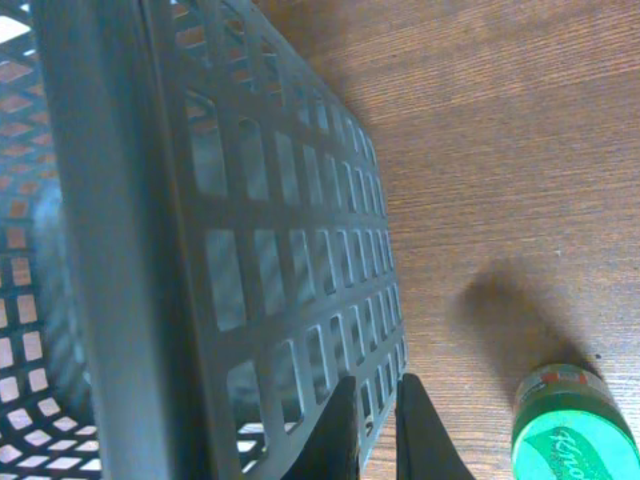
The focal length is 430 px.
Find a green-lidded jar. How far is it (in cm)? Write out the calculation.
Pixel: (572, 439)
Edge pixels: (515, 421), (624, 421)
Apparent size = 624 − 515 = 109 px
Physical size ≈ 5.6 cm
Depth = focal length × physical size / apparent size = 430 × 5.6 / 109 = 22.1 cm
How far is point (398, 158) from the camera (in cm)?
33.8
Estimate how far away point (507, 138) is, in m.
0.312
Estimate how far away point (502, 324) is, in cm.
31.7
